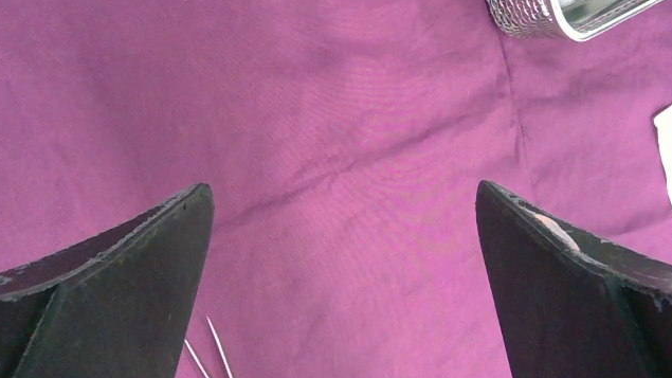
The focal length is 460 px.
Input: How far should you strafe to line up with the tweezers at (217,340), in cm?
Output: 8.1 cm left.
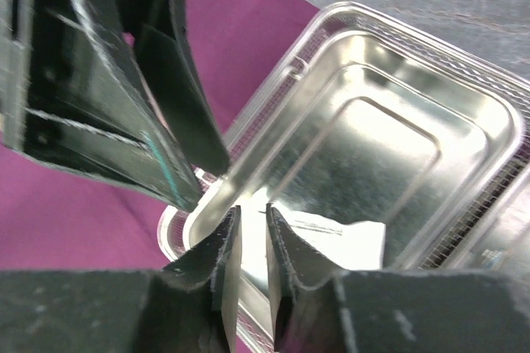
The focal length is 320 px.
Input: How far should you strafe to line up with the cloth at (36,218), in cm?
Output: 28.5 cm left.
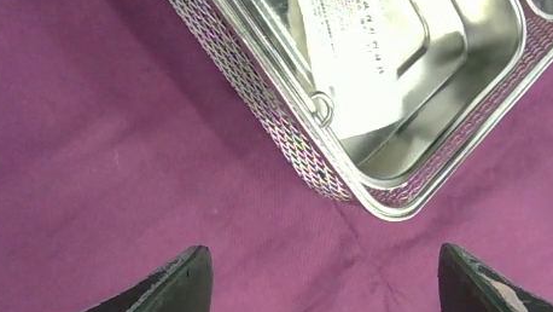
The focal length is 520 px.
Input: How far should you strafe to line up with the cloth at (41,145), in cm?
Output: 13.0 cm left.
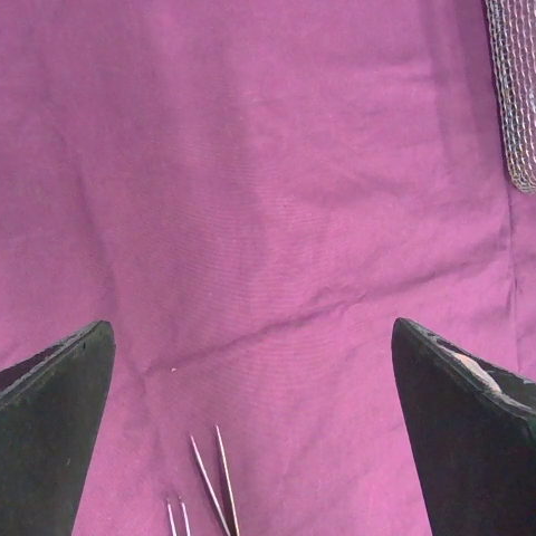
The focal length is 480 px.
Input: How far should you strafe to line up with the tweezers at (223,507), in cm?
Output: 2.0 cm left.
